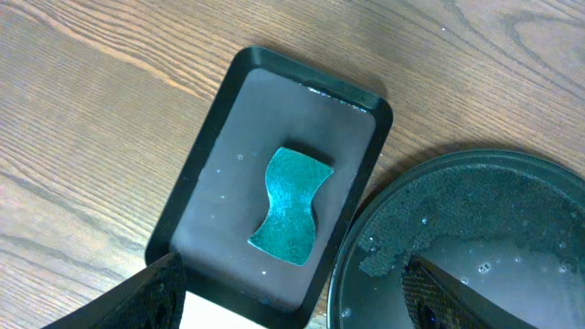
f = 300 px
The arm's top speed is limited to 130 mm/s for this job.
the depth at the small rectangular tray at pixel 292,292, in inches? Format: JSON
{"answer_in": 13.5}

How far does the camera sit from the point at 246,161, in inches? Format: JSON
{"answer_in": 14.0}

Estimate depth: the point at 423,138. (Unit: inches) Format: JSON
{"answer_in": 14.1}

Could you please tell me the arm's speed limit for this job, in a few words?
130 mm/s

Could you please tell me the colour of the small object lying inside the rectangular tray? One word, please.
Teal

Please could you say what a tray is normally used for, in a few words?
Holding or carrying items

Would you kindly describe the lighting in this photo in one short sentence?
The scene is evenly lit and easy to see.

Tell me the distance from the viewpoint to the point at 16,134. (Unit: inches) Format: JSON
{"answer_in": 14.3}

